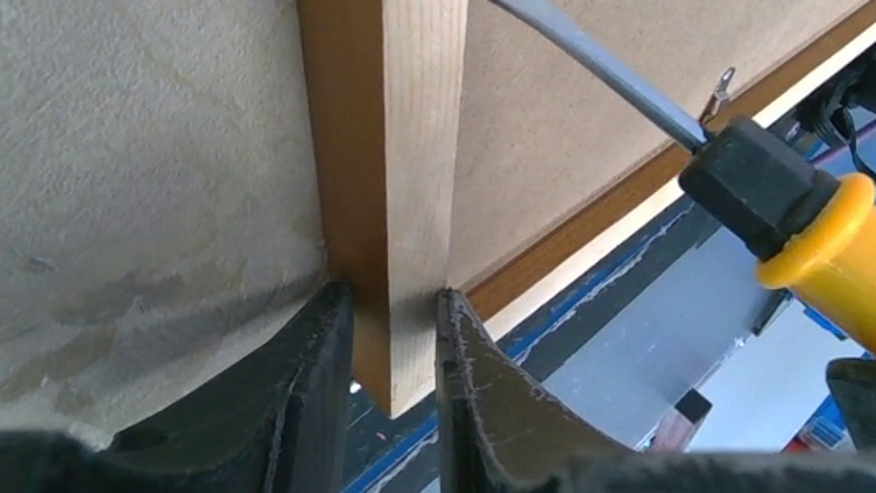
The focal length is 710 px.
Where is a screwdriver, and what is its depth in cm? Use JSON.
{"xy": [834, 252], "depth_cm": 8.9}
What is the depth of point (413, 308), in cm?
14.3
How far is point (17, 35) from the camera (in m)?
0.079
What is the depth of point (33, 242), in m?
0.096
